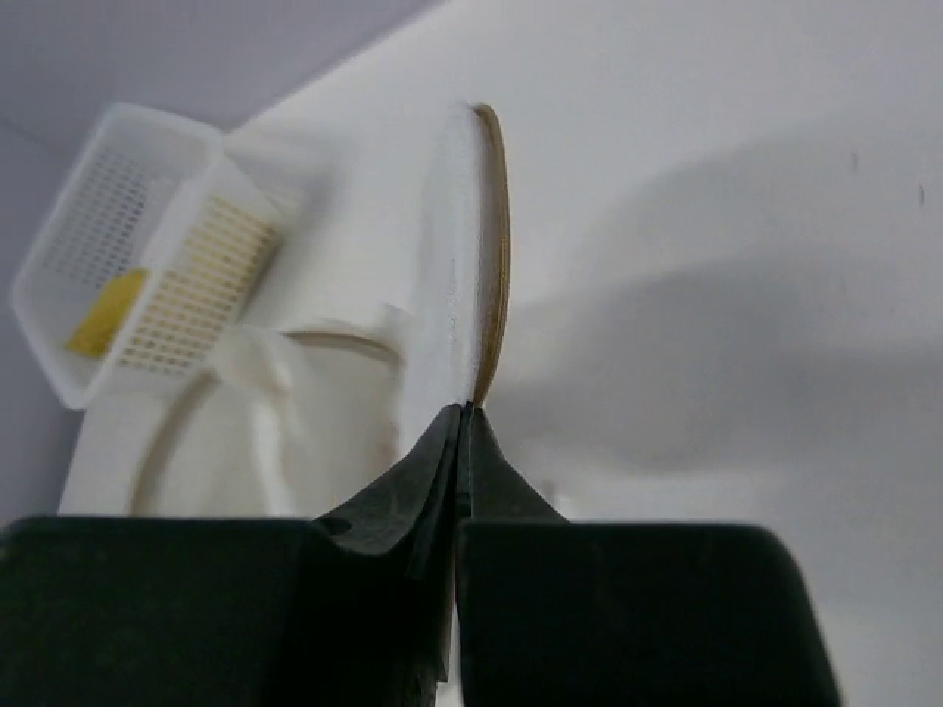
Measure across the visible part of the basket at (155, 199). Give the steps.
True size ≈ 26.1 cm
Opposite edges: (66, 405), (215, 130)
Apparent size = √((215 - 66)² + (405 - 130)²) = 313 px
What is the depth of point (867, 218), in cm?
27.5
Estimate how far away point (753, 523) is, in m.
0.263
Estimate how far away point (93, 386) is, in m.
0.457
